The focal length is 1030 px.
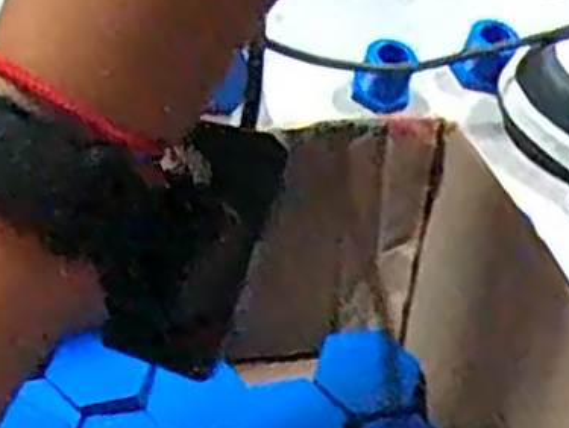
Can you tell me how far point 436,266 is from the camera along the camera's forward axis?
375mm

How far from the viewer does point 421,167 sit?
0.37 m

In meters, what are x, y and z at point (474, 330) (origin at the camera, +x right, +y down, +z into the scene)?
(0.064, 0.040, 0.361)

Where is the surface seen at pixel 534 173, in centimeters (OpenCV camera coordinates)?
(11.8, -1.8, 52.0)

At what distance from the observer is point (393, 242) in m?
0.39

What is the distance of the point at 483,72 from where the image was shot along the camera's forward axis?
545mm

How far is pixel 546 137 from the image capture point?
20.69 inches

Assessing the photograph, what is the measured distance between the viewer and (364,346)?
15.18 inches

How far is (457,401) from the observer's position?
0.37 m

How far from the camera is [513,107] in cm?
52.6

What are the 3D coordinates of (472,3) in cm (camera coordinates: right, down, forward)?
(11.3, -12.7, 67.5)

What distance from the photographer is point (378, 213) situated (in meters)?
0.38
